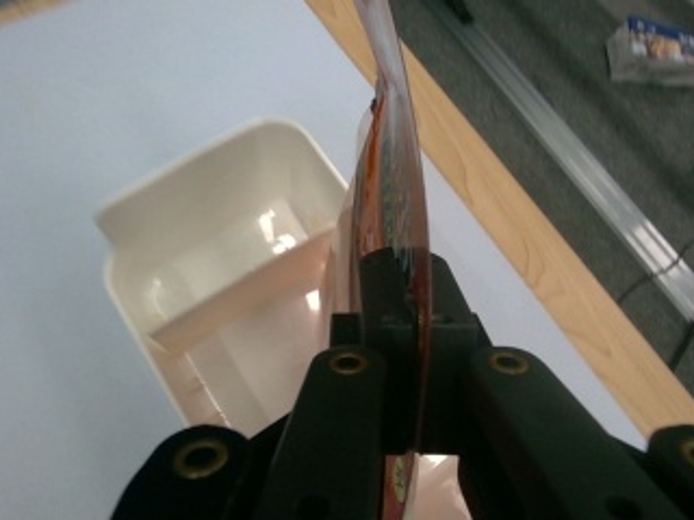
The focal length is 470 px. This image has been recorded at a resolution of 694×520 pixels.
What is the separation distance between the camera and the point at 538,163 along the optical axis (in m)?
1.14

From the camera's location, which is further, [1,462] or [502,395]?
[1,462]

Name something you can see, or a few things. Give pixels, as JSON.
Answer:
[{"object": "bag", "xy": [397, 163]}]

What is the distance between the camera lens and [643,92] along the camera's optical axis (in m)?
1.23

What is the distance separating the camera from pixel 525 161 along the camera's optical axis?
114.3cm

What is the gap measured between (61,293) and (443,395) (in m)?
0.32

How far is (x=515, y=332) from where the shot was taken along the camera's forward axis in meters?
0.33

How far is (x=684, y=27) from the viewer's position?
125.2 cm

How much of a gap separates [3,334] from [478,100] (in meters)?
1.14

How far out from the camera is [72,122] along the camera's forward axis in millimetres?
362

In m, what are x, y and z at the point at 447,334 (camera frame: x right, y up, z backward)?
(0.017, -0.012, -0.078)

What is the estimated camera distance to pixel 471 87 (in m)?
1.20

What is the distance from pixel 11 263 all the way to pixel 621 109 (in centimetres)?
135.2

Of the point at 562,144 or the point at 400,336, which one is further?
the point at 562,144

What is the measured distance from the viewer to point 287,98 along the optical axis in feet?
1.25

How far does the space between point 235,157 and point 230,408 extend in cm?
15.6

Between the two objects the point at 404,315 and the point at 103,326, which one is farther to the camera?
the point at 103,326

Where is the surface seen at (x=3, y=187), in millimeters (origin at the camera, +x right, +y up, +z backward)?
(-247, 52, -342)
